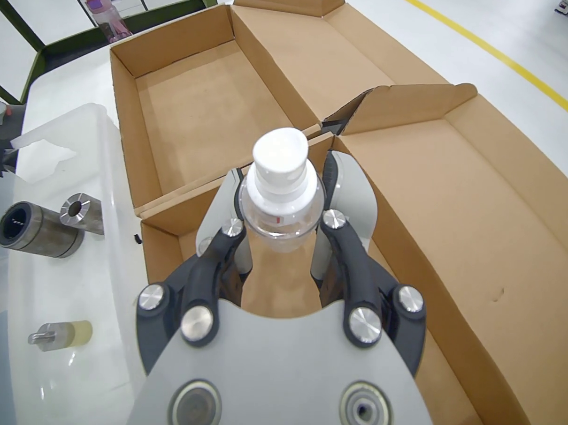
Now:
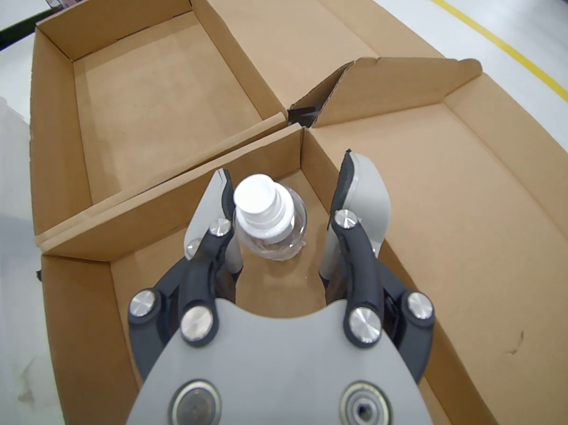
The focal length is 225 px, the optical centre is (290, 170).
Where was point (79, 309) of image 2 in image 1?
[163, 266]
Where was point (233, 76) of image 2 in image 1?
[271, 94]
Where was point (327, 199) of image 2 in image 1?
hidden
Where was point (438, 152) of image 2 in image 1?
[438, 157]
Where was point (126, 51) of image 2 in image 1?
[181, 71]
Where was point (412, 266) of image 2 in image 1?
[415, 233]
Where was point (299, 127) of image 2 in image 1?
[331, 135]
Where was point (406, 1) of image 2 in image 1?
[416, 22]
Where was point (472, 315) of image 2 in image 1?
[460, 270]
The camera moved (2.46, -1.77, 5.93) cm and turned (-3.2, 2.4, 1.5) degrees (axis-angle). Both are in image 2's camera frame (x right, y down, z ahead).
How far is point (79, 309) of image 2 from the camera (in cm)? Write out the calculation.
Match in image 1: (163, 266)
Lens distortion: too large to triangulate
Depth by eye ≈ 15.0 cm
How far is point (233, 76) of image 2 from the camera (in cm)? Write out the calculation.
Match in image 1: (271, 94)
Lens distortion: small
Corrected for the turn = (271, 94) rotated by (3.2, -2.4, -1.5) degrees = (259, 80)
Disparity in x = 259 - 233 = 26 px
Pixels from centre = 259 - 290 = -31 px
Depth = (focal length × move right - pixels from centre × move ahead) / disparity = (225 × 2.46 - (-31) × 5.93) / 26 = (553.5 - (-183.83)) / 26 = 737.33 / 26 = 28.4 cm
